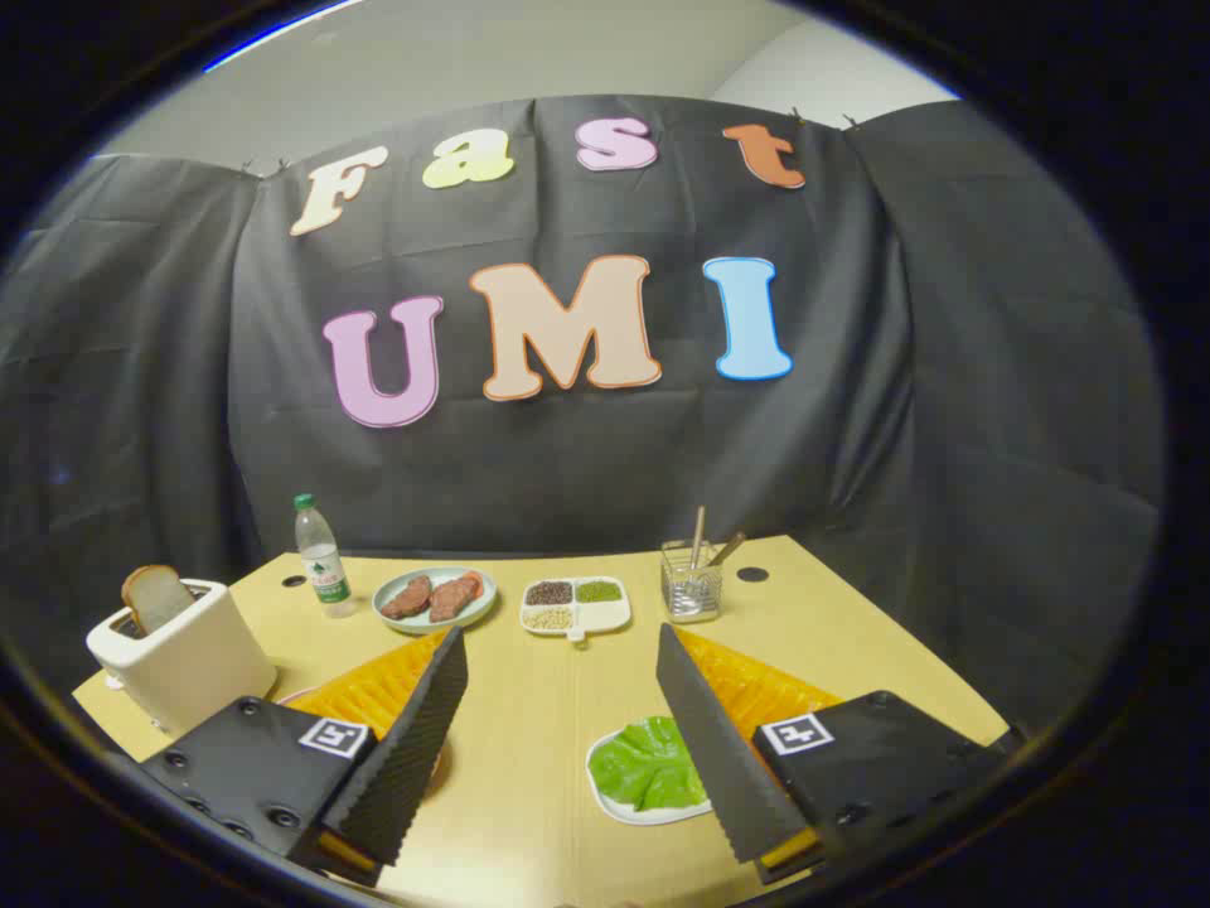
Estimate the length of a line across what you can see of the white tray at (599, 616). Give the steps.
Physical size: about 16.6 cm
Edge pixels: (519, 611), (629, 607)
Apparent size = sqrt((629 - 519)^2 + (611 - 607)^2) = 110 px
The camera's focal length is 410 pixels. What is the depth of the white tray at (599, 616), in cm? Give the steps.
Depth = focal length * physical size / apparent size = 410 * 16.6 / 110 = 61.9 cm
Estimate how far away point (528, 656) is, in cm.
49.8
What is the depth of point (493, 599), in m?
0.621
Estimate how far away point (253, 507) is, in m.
0.871
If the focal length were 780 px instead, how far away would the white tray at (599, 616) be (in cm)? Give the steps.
Depth = focal length * physical size / apparent size = 780 * 16.6 / 110 = 117.7 cm
